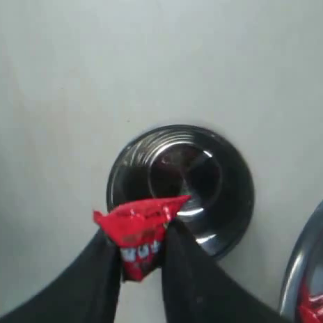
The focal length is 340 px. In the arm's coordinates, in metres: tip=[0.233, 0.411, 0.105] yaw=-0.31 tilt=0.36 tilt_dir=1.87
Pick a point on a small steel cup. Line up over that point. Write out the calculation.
Small steel cup: pixel (202, 175)
Going straight down, the gripper lands at: (144, 243)
Offset right in the picture ≈ 0.017 m
Offset up in the picture ≈ 0.012 m
Picture right, in the arm's axes = (cos(yaw), sin(yaw)) = (cos(-0.31), sin(-0.31)) = (0.952, -0.305)
Picture up, in the arm's axes = (-sin(yaw), cos(yaw)) = (0.305, 0.952)
Move = offset right * picture right + offset up * picture up = 0.017 * (0.952, -0.305) + 0.012 * (0.305, 0.952) = (0.020, 0.006) m
Target = tip + move = (0.233, 0.411) + (0.020, 0.006) = (0.253, 0.417) m
Distance to move = sqrt(0.020^2 + 0.006^2) = 0.021 m
Lined up before moving (within 0.02 m)? 0.021 >= 0.02, so no
